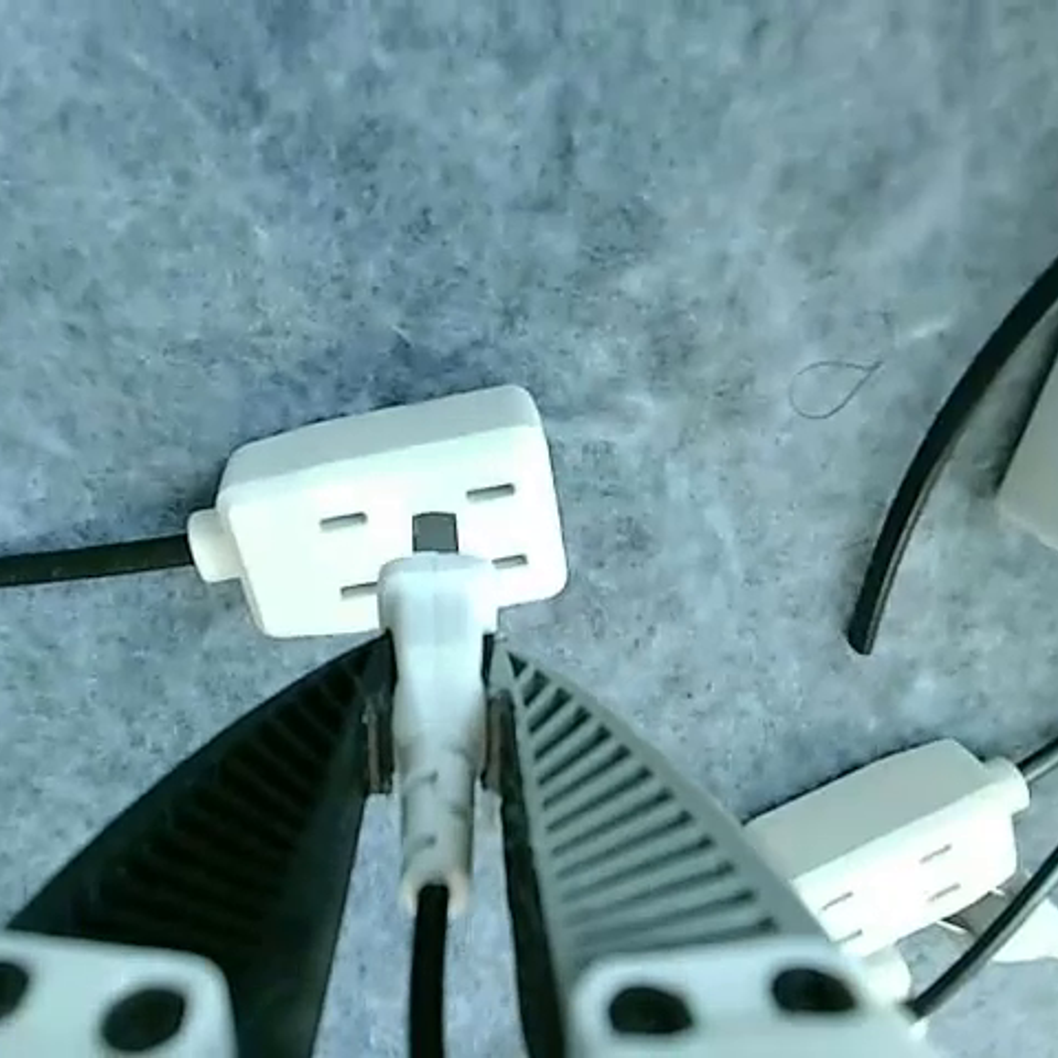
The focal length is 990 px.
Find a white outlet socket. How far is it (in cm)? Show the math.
Pixel: (384, 512)
Edges: (193, 554), (555, 486)
Size in pixels = √((555 - 193)² + (554 - 486)²) = 368 px
Actual size ≈ 6.4 cm
Distance = focal length · actual size / size in pixels = 990 · 6.4 / 368 = 17.2 cm
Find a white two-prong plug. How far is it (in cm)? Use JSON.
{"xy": [435, 728], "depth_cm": 12.4}
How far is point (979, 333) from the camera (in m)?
0.20
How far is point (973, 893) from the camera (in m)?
0.25
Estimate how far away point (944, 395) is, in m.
0.20
